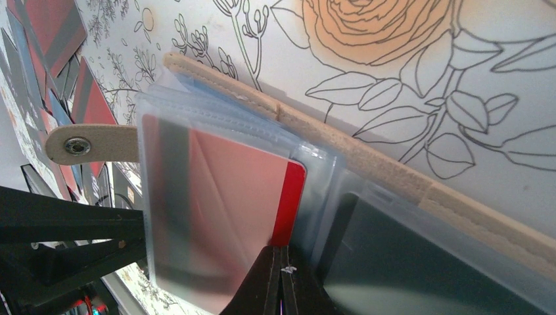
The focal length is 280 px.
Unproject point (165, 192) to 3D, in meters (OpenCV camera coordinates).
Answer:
(-0.039, 0.012, 0.098)

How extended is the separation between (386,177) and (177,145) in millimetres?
61

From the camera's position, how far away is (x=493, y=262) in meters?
0.055

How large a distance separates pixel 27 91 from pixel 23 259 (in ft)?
0.954

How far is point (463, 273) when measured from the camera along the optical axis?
5.8cm

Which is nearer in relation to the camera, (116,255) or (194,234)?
(194,234)

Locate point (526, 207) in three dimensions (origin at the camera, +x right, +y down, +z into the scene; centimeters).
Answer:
(4.6, 0.9, 5.2)

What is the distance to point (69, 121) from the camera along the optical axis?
0.232 m

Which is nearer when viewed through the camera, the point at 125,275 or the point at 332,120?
the point at 332,120

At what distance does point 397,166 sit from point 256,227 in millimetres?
47

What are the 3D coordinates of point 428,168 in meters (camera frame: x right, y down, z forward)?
(0.033, 0.002, 0.061)

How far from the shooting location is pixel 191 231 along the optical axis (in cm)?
10.3

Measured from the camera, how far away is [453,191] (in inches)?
2.31

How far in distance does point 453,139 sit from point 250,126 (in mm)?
50

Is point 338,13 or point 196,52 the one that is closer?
point 338,13

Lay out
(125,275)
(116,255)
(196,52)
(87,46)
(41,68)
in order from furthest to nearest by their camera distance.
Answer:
(125,275), (41,68), (87,46), (116,255), (196,52)

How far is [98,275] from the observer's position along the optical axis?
0.129m

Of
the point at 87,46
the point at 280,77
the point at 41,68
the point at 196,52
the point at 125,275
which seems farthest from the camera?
the point at 125,275

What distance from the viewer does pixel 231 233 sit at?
9.6 cm

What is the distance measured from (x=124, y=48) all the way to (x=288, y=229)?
0.392 ft

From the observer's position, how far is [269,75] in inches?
3.27

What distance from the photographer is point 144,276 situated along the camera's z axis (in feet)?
0.757

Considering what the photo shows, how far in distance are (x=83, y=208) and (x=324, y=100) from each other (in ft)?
0.324
